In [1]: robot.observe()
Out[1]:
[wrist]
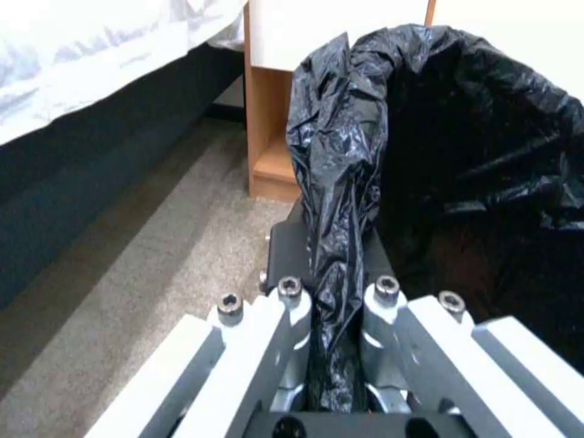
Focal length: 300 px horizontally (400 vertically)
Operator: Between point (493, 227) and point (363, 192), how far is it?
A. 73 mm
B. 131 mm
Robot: B. 131 mm
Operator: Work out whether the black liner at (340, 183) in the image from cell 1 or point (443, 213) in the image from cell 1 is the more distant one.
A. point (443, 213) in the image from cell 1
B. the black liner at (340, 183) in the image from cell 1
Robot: A. point (443, 213) in the image from cell 1
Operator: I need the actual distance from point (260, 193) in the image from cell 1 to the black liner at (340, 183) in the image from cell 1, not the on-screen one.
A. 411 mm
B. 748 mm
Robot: B. 748 mm
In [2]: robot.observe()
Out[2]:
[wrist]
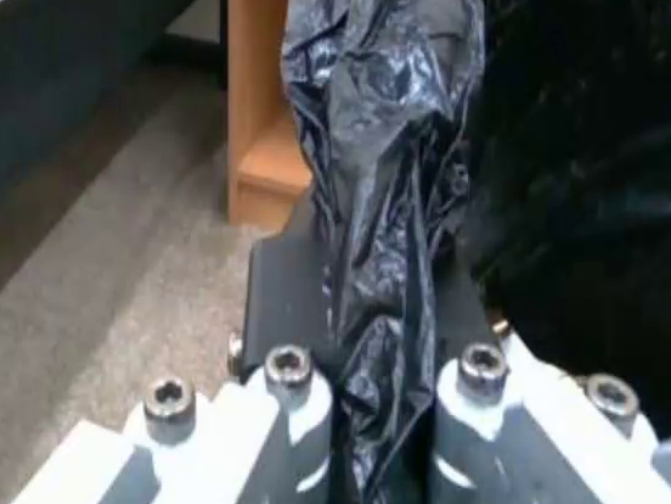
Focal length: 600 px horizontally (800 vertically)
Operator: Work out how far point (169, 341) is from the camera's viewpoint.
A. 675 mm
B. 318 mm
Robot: A. 675 mm
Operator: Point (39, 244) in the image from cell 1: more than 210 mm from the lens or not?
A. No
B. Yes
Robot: B. Yes
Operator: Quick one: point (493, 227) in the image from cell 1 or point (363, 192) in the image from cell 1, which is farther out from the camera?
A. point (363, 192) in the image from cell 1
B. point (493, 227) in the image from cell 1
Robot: B. point (493, 227) in the image from cell 1
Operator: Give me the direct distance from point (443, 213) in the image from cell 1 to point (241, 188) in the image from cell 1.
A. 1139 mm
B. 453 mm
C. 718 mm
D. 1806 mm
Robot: C. 718 mm
